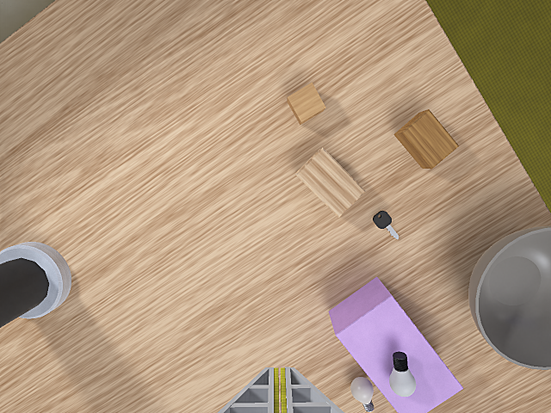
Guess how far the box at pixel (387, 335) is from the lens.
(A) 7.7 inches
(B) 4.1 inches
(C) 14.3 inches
(C) 14.3 inches
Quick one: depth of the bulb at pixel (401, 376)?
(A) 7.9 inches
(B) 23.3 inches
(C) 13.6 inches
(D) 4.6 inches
(C) 13.6 inches
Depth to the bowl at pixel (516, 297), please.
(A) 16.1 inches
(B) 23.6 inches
(A) 16.1 inches
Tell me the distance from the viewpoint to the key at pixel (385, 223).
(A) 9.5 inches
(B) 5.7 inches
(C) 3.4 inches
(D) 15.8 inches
(D) 15.8 inches
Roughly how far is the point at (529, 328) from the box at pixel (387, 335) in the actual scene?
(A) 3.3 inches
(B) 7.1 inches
(B) 7.1 inches
